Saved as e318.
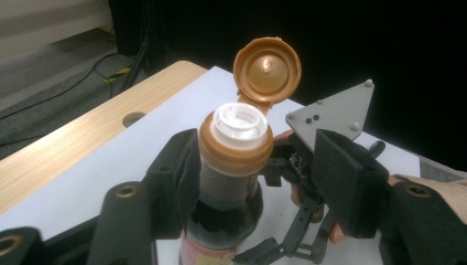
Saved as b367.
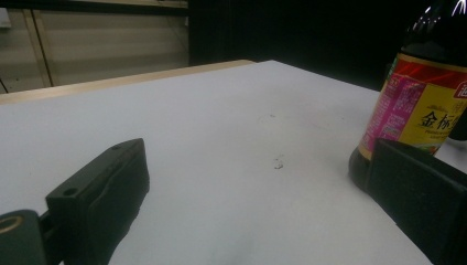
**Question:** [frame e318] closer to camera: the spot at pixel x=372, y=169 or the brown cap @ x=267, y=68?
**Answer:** the spot at pixel x=372, y=169

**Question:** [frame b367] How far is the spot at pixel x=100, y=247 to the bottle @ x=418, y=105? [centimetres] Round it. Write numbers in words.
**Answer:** twenty-four centimetres

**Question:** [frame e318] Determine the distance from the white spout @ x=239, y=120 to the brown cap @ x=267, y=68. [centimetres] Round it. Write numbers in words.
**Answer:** four centimetres

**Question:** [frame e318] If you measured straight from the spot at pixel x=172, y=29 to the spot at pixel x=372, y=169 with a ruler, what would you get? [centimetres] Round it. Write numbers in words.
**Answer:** one hundred twenty-nine centimetres

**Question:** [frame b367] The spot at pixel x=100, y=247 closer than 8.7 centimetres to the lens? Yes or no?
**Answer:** yes

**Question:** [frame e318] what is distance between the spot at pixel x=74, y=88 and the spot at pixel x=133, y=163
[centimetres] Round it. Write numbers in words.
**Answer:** one hundred forty-three centimetres

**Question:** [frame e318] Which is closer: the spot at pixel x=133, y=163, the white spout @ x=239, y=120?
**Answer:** the white spout @ x=239, y=120

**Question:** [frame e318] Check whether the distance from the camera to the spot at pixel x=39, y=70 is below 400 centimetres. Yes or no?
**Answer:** yes

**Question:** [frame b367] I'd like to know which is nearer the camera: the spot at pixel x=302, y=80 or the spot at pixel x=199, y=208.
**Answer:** the spot at pixel x=199, y=208

